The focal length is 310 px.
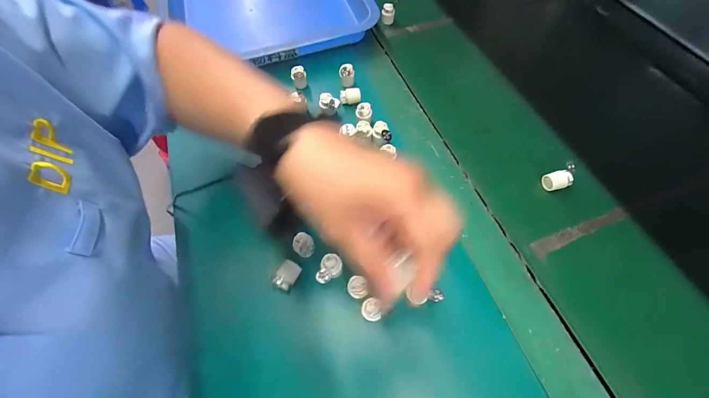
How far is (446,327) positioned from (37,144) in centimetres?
35.8

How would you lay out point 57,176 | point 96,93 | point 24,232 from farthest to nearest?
point 96,93 → point 57,176 → point 24,232

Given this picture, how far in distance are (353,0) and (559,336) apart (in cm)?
59.9

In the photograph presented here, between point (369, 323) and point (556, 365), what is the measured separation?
17.9 cm

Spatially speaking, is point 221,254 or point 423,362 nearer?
point 423,362

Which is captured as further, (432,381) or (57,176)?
(432,381)

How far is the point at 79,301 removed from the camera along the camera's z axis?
0.610 ft

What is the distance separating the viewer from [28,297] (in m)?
0.168

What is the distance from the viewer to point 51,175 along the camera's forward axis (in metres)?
0.190

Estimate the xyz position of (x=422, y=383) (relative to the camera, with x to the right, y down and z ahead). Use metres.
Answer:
(0.070, 0.189, 0.320)

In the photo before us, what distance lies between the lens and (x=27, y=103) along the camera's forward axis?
7.51 inches

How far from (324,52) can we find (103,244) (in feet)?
1.376

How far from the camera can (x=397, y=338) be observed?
339mm

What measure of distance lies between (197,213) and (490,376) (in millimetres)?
346

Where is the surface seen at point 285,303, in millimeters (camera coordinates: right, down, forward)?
(-82, 123, 369)

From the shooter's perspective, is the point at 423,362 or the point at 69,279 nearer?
the point at 69,279

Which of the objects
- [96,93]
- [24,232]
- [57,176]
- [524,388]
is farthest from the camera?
[524,388]

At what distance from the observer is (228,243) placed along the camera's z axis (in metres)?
0.362

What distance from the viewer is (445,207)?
18.9cm

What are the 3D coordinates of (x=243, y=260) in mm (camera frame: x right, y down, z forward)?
(-131, 73, 369)

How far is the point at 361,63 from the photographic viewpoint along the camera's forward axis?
50.3cm

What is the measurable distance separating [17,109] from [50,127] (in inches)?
0.72

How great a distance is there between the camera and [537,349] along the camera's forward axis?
291 mm
